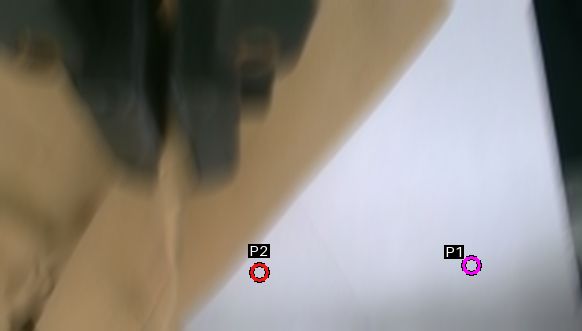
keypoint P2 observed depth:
0.251 metres
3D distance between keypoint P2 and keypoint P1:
0.104 metres
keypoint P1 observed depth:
0.273 metres
